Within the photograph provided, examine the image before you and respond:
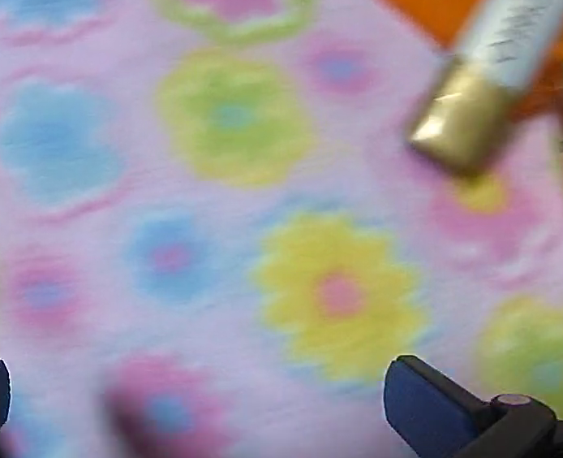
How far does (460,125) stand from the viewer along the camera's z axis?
0.197 metres

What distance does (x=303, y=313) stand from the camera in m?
0.194

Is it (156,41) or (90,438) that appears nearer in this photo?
(90,438)

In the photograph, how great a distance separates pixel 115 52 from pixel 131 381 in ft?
0.391

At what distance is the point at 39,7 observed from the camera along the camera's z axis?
8.49 inches

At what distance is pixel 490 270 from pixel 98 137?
0.145m

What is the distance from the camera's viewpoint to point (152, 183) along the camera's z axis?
20.3cm

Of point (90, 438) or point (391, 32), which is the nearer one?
point (90, 438)

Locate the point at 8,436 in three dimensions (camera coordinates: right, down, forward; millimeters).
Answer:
(-100, 79, 201)

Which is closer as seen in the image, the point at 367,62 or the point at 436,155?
the point at 436,155

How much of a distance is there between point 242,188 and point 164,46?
64 millimetres

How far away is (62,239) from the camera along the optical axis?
19.8cm

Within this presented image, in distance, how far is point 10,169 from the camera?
20.3 cm

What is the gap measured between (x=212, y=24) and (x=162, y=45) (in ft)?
0.070

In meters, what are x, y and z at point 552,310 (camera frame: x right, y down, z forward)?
(0.098, 0.029, 0.201)

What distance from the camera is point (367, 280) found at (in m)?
0.198

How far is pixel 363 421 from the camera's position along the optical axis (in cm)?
18.7

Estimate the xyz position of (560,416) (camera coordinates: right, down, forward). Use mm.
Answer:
(98, 64, 189)

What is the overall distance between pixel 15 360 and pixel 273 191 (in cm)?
11.0

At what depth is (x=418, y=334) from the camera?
0.637 feet

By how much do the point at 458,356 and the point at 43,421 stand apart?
0.145 meters
